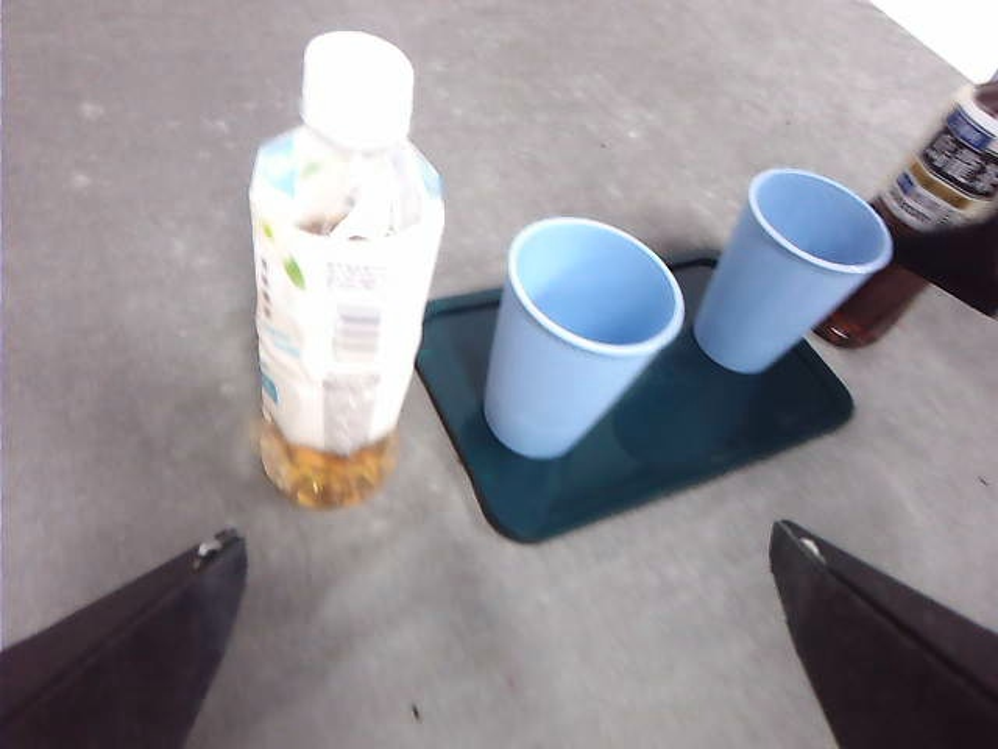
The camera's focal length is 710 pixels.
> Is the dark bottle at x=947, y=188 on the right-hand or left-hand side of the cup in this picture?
right
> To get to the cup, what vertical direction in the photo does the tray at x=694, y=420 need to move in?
up
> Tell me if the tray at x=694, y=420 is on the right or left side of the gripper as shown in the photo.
right
